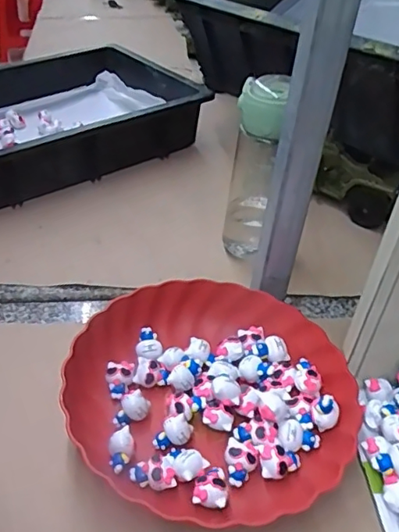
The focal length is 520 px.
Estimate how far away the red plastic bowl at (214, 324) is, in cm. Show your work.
Edge pixels: (60, 406), (360, 406)
Actual size ≈ 27.1 cm
Apparent size = 360 − 60 = 300 px
Distance from the camera = focal length × actual size / apparent size = 520 × 27.1 / 300 = 47.0 cm
